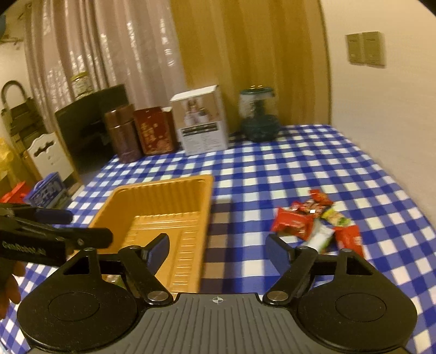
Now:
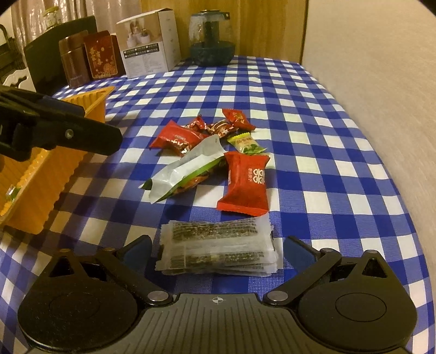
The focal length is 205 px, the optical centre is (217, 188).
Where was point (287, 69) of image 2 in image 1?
[325, 134]
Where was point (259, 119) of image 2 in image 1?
[332, 194]
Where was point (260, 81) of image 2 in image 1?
[313, 153]
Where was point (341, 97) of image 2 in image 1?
[375, 155]
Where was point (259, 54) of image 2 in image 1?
[297, 122]
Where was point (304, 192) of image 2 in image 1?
[379, 243]
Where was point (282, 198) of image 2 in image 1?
[369, 250]
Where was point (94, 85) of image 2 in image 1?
[150, 162]
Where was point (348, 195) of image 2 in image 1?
[402, 236]
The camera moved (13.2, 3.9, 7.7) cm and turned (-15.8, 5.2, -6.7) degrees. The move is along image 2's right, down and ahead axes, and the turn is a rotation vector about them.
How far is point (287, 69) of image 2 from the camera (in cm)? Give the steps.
Match in image 1: (325, 134)
Lens distortion: too large to triangulate
Estimated depth ≈ 48.0 cm
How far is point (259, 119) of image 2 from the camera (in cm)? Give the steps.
Match in image 1: (332, 194)
Lens distortion: too large to triangulate
Estimated depth ≈ 29.1 cm
